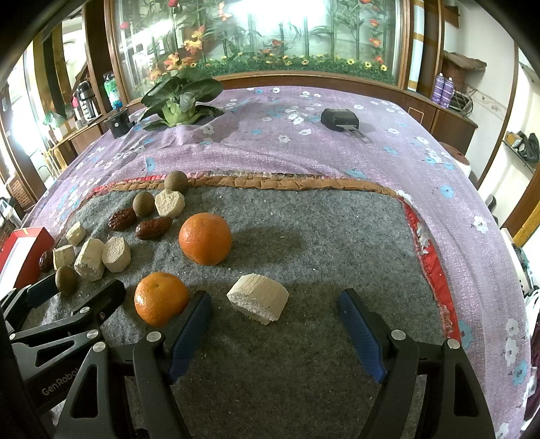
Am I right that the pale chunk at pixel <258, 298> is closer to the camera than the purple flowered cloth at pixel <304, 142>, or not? yes
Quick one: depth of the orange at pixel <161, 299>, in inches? The orange at pixel <161, 299> sits about 3.8 in away.
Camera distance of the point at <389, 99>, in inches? It's 35.4 in away.
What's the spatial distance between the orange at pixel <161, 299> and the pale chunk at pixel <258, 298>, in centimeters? Roughly 5.2 cm in a straight line.
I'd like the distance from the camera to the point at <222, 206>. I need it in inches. The point at <222, 206> sits about 6.6 in away.
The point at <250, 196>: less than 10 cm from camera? no
